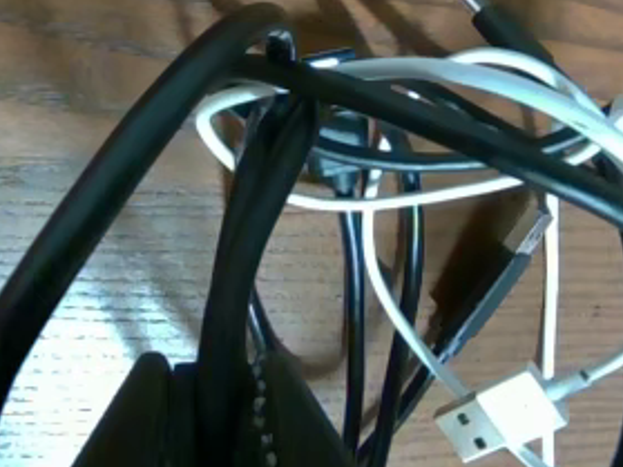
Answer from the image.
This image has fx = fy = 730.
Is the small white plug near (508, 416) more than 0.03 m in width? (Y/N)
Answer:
N
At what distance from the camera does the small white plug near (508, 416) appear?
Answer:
0.17 m
